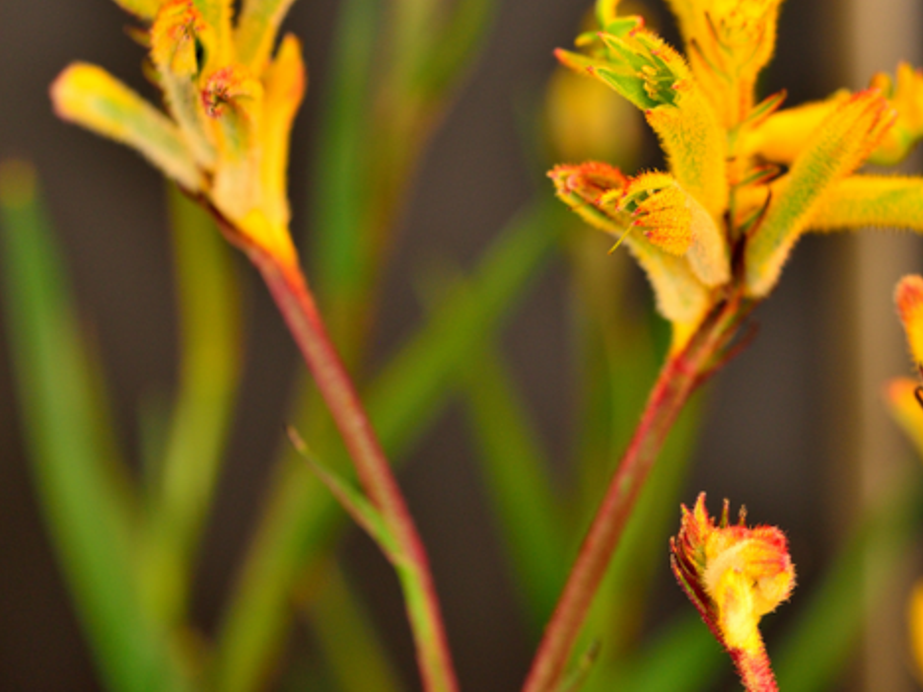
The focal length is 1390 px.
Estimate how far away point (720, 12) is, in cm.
20.1
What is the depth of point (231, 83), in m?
0.200
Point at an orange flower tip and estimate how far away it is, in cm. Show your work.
Position in the image: (732, 572)
Opposite edges: (697, 499), (762, 645)
Apparent size = √((762 - 697)² + (645 - 499)²) = 160 px
True size ≈ 2.1 cm
Depth = focal length · true size / apparent size = 1390 · 2.1 / 160 = 18.2 cm
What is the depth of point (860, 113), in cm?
19.1
